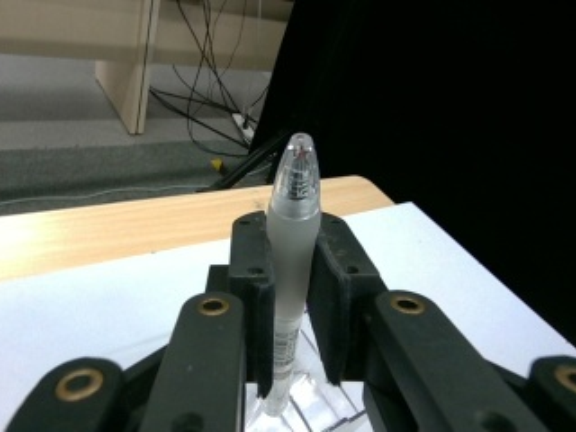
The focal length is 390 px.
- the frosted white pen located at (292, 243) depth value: 9.3 centimeters
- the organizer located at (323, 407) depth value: 30.0 centimeters
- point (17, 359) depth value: 24.9 centimeters
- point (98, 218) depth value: 39.6 centimeters
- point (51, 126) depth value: 155.7 centimeters
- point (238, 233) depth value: 9.5 centimeters
